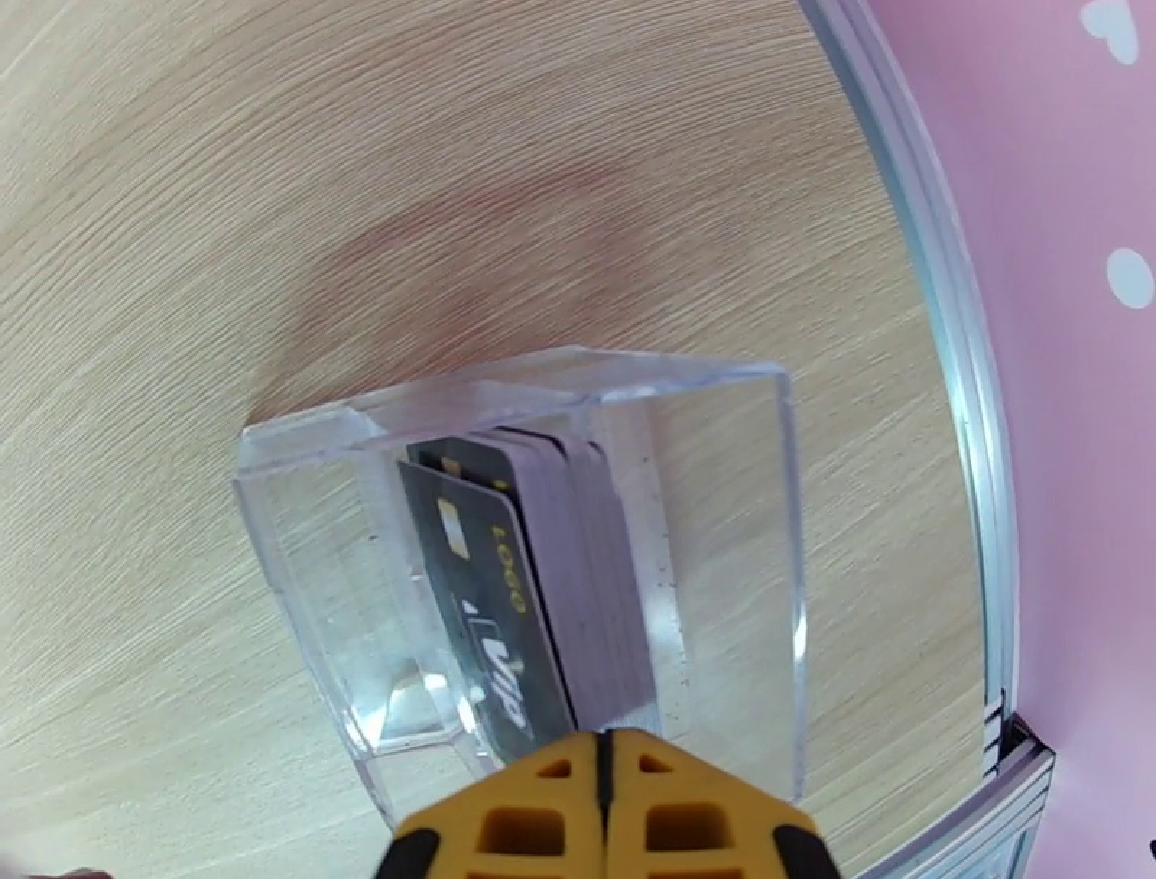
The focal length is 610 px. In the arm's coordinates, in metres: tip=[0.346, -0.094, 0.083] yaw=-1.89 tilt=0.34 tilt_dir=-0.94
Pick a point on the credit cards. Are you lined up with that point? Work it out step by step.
Credit cards: pixel (564, 579)
Spot straight below the gripper: (552, 577)
Offset right in the picture ~ -0.006 m
Offset up in the picture ~ 0.031 m
Picture right, in the arm's axes = (cos(yaw), sin(yaw)) = (cos(-1.89), sin(-1.89)) = (-0.314, -0.949)
Picture up, in the arm's axes = (-sin(yaw), cos(yaw)) = (0.949, -0.314)
Move = offset right * picture right + offset up * picture up = -0.006 * (-0.314, -0.949) + 0.031 * (0.949, -0.314) = (0.031, -0.004) m
Target = tip + move = (0.346, -0.094) + (0.031, -0.004) = (0.377, -0.098) m
Length of the move = sqrt(0.031**2 + (-0.004)**2) = 0.031 m
Lined up (within 0.02 m)? 0.031 >= 0.02, so no
